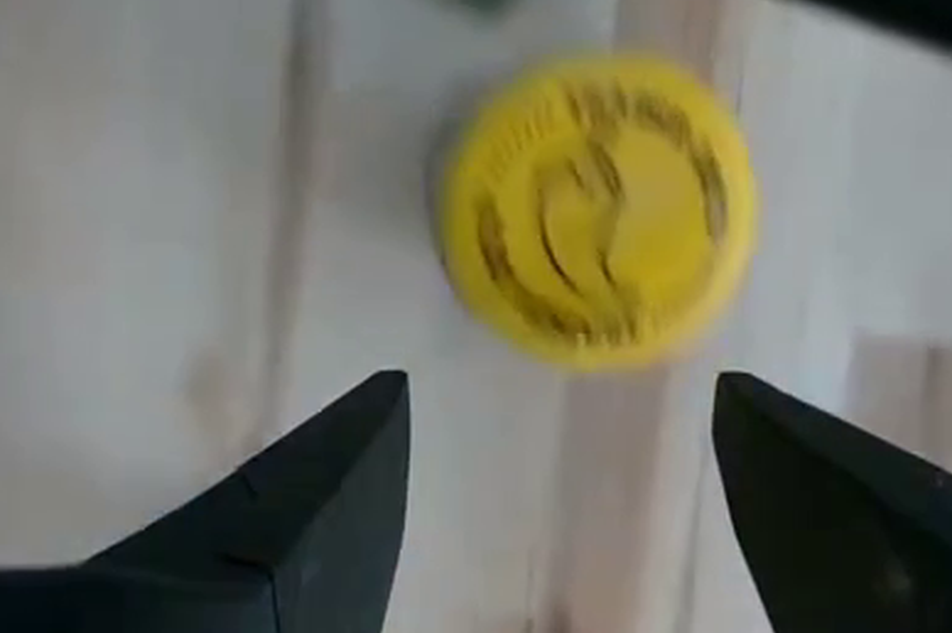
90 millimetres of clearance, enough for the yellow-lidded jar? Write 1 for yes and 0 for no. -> 1
